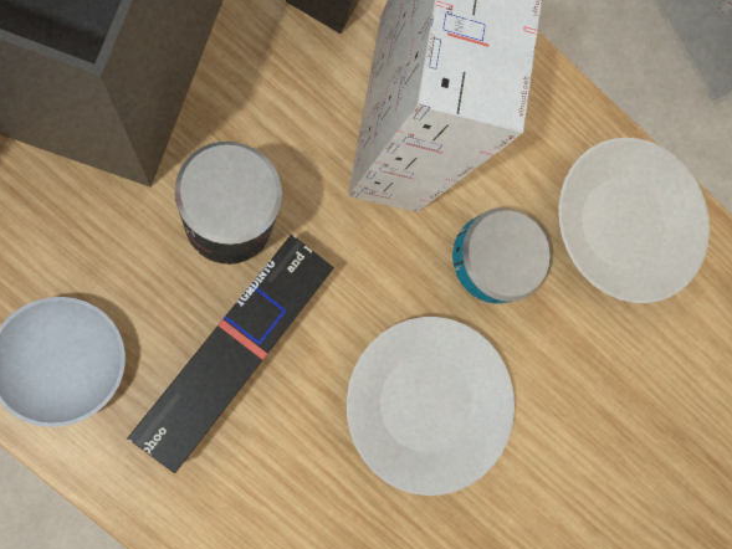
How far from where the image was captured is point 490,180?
60.2cm

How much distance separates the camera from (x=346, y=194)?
1.868ft

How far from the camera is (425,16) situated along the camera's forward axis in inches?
15.33

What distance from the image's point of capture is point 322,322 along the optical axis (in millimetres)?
550

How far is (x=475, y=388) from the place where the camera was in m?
0.566

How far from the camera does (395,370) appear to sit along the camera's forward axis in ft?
1.820

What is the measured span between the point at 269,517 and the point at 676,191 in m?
0.494

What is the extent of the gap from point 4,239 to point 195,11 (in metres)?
0.237

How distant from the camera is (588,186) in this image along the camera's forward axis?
24.25 inches

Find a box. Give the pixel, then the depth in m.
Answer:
(444, 85), 0.366 m

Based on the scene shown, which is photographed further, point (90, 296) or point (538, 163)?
point (538, 163)

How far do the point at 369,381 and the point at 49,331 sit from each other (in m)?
0.264

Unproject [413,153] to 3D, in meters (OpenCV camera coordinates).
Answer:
(0.033, -0.084, 0.437)

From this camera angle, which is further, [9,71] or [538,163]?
[538,163]

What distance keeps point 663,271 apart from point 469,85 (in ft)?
1.162

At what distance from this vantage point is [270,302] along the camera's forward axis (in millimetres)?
499

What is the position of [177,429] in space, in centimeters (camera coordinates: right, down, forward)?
(-14.3, 11.7, 47.3)

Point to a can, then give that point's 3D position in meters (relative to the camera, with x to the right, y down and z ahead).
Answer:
(502, 256), at (0.121, -0.016, 0.557)
